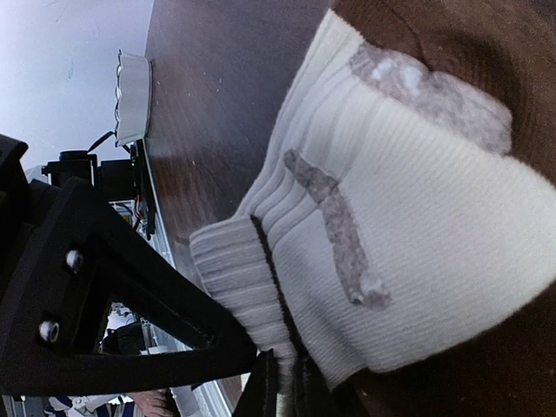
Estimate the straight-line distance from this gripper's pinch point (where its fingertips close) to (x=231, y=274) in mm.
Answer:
37

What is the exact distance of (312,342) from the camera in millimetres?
79

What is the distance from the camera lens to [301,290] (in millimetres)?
81

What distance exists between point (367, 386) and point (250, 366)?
0.04 m

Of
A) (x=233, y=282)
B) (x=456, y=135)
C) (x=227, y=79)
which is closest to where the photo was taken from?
(x=456, y=135)

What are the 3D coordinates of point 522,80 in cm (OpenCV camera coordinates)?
(4.0, -2.1, 3.4)

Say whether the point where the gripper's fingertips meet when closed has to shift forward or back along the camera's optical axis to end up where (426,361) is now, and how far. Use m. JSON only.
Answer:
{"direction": "back", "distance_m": 0.038}

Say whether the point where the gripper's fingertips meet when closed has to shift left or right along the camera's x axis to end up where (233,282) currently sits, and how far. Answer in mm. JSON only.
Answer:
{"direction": "left", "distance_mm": 18}

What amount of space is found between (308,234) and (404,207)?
3.1 cm

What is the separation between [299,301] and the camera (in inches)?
3.22

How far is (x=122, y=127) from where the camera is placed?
0.33m

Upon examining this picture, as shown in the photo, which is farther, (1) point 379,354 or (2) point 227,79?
(2) point 227,79

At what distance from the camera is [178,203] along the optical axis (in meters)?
0.23

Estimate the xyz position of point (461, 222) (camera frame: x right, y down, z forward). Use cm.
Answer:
(3.0, 0.3, 4.3)

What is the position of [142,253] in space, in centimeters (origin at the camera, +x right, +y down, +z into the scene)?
(-4.3, 1.4, 8.2)

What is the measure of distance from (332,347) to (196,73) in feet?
0.56

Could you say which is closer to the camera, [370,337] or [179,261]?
[370,337]

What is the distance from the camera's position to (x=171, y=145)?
0.24m

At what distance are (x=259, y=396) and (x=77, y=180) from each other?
0.08 meters

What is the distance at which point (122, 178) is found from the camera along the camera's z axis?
0.38 m

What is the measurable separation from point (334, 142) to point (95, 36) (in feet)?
1.81

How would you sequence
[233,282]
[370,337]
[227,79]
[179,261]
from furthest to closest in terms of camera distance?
1. [179,261]
2. [227,79]
3. [233,282]
4. [370,337]

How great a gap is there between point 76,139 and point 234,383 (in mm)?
593

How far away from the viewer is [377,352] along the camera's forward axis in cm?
6.2

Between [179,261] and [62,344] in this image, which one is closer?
[62,344]

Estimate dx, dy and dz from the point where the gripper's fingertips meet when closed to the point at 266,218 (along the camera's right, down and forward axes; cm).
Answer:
(-0.7, -5.1, 0.3)

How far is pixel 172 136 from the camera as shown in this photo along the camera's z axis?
0.23 m
